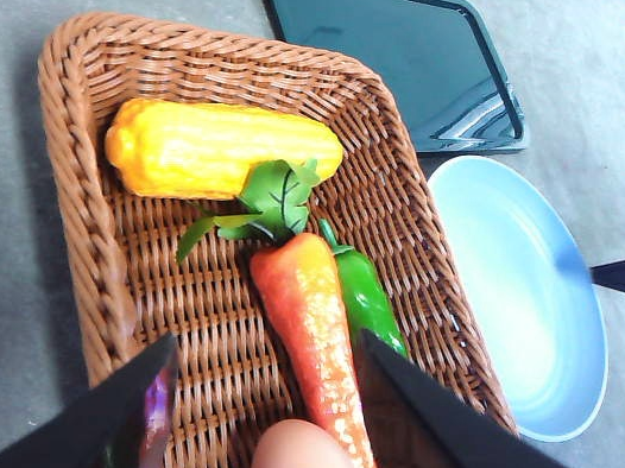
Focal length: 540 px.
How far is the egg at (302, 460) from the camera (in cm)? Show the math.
Real span ≈ 4.2 cm
Edges: (253, 460), (351, 460)
Apparent span = 351 − 253 = 98 px
Depth = focal length × real span ÷ apparent span = 540 × 4.2 ÷ 98 = 23.1 cm
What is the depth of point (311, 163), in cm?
27.6
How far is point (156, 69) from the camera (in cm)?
25.1
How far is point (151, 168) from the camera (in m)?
0.227
